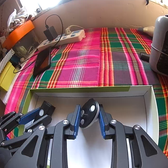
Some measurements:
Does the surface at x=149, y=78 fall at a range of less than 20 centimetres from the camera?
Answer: Yes.
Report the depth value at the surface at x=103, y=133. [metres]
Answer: Around 0.066 metres.
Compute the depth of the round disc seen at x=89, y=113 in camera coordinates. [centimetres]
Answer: Around 10.5 centimetres.
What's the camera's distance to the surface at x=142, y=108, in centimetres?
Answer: Around 10.4 centimetres.
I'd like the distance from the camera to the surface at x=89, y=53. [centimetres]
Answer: Around 21.3 centimetres.
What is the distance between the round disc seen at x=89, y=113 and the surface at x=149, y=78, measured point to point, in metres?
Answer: Around 0.146 metres.
